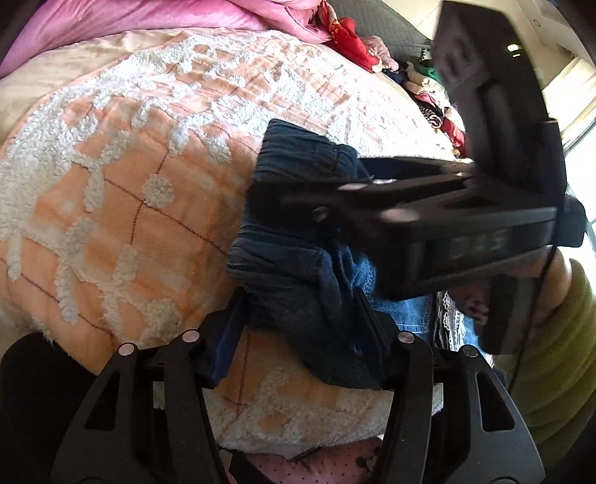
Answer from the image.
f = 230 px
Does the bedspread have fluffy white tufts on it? Yes, the bedspread has raised fluffy white tufts on it.
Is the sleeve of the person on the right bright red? No, the sleeve is green.
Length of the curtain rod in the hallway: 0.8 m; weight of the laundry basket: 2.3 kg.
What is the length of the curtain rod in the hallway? The curtain rod in the hallway is 0.8 m long.
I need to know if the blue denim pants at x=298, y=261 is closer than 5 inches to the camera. yes
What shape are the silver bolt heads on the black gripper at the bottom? Round.
